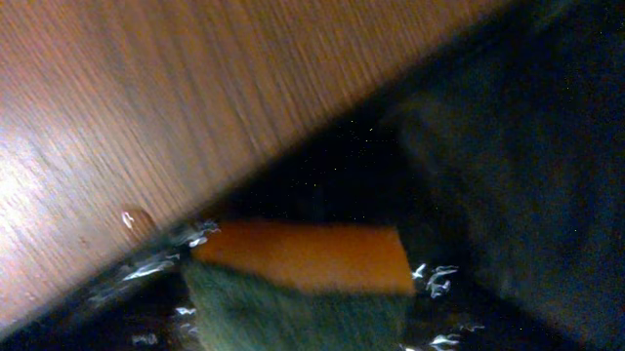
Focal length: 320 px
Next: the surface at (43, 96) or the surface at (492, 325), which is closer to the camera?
Comparing the surface at (43, 96) with the surface at (492, 325), the nearer to the camera is the surface at (492, 325).
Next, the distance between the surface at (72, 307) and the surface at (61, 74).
The Euclidean distance from the surface at (72, 307) to the surface at (61, 74) measures 79mm.
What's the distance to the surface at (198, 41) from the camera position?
Relative to the camera, the surface at (198, 41) sits at a depth of 94mm.
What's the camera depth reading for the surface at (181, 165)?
From where the picture was taken, the surface at (181, 165) is about 100mm away.
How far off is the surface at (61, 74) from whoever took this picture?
The camera sees the surface at (61, 74) at a depth of 98mm.
